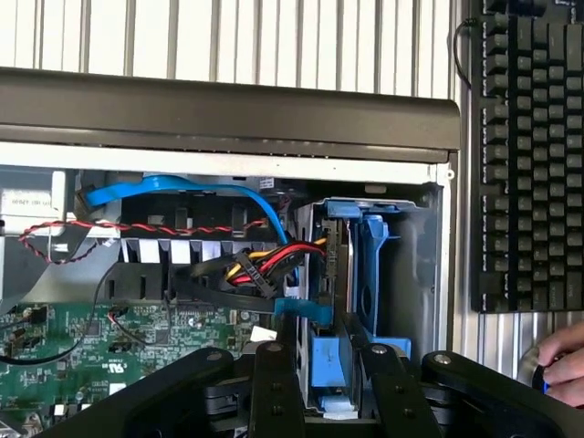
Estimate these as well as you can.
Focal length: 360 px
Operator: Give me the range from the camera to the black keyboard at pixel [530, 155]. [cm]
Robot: 34.5 cm
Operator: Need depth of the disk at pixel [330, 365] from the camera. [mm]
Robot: 194 mm
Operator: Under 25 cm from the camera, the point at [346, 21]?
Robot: No
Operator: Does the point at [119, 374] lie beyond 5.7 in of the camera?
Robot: Yes
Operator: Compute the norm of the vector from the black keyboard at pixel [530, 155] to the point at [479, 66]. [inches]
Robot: 4.0 in
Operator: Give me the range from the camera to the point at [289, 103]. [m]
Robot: 0.179 m
